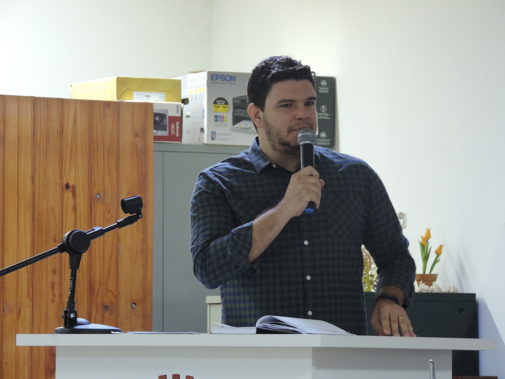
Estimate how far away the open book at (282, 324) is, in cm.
842.3
